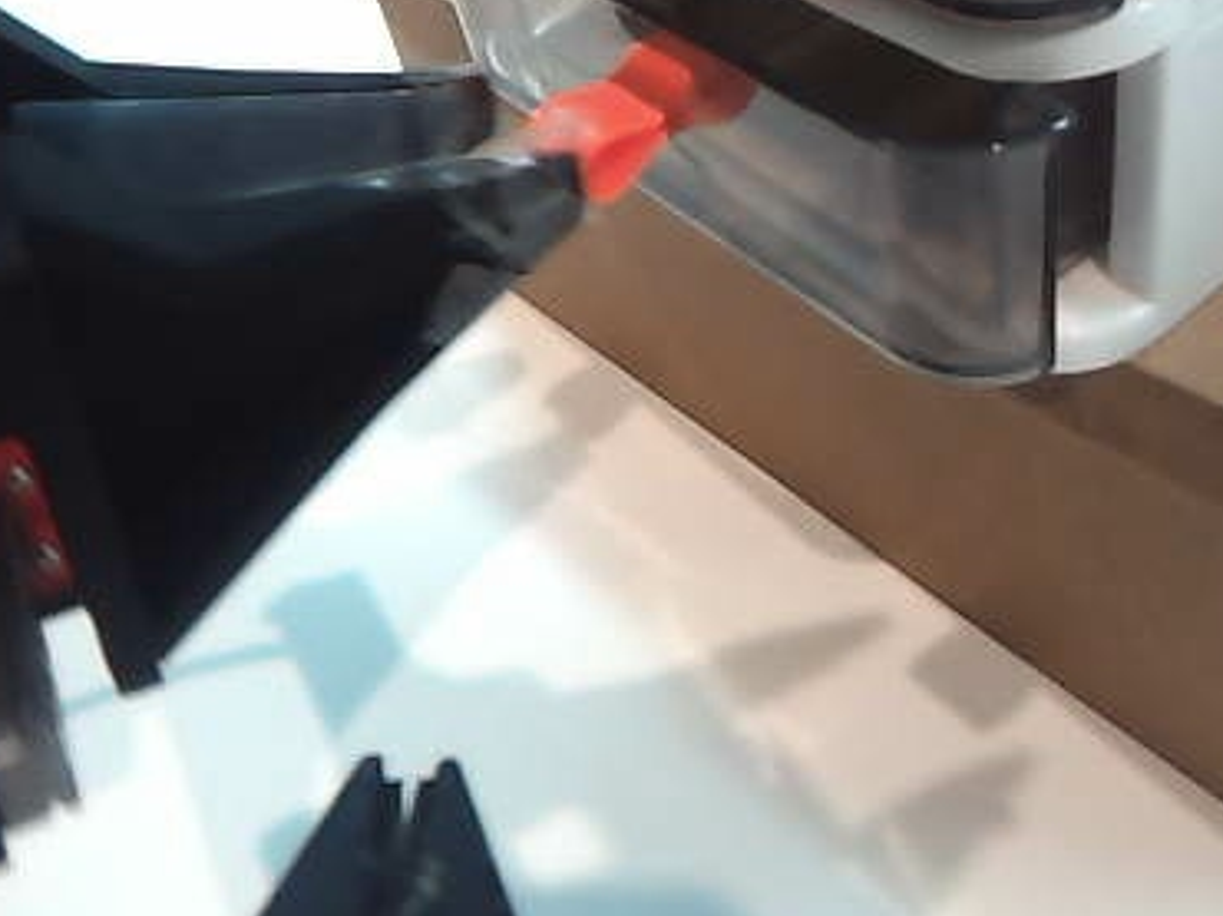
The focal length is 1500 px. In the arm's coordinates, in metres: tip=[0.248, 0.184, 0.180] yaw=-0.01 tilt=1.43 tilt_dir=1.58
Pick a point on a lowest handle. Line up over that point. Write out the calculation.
Lowest handle: at (603, 140)
Where the gripper would land: below the image
Error right in the image ≈ 0.007 m
Error up in the image ≈ 0.125 m
Image right, in the arm's axes = (cos(yaw), sin(yaw)) = (cos(-0.01), sin(-0.01)) = (1.000, -0.010)
Image up, in the arm's axes = (-sin(yaw), cos(yaw)) = (0.010, 1.000)
Move = error right * image right + error up * image up = 0.007 * (1.000, -0.010) + 0.125 * (0.010, 1.000) = (0.008, 0.125) m
Target = tip + move = (0.248, 0.184) + (0.008, 0.125) = (0.256, 0.309) m
Length of the move = sqrt(0.008^2 + 0.125^2) = 0.125 m
Already lined up (within 0.02 m)? 0.125 >= 0.02, so no
